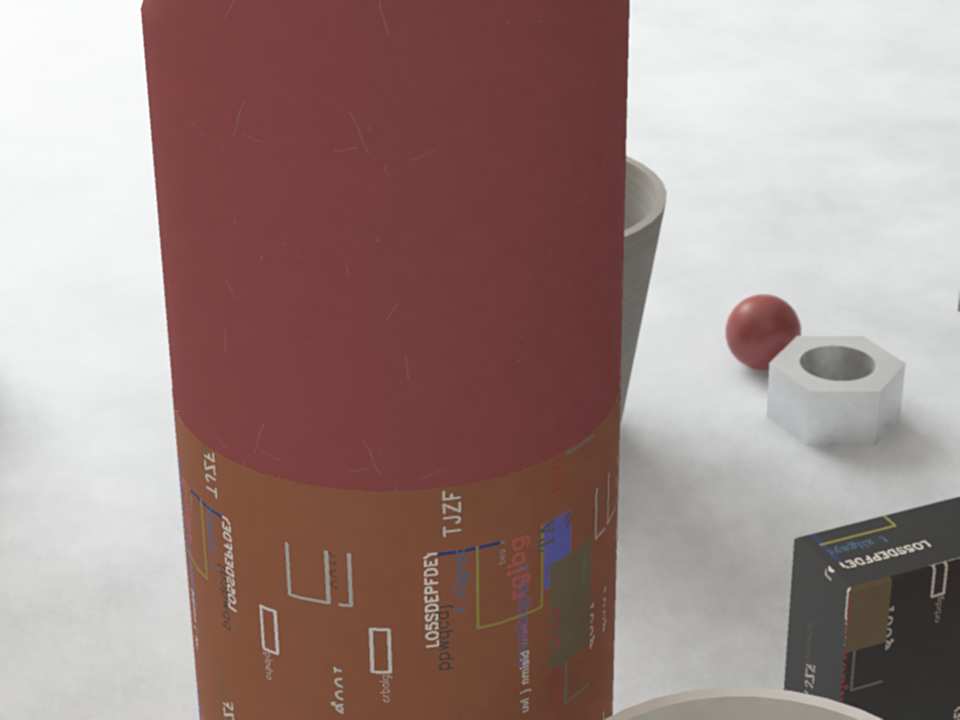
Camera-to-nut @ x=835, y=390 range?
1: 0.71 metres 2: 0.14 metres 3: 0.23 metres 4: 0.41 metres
1
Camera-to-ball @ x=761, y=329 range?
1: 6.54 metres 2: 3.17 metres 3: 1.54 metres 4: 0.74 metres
4
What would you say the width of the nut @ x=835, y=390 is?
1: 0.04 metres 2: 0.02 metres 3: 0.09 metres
1
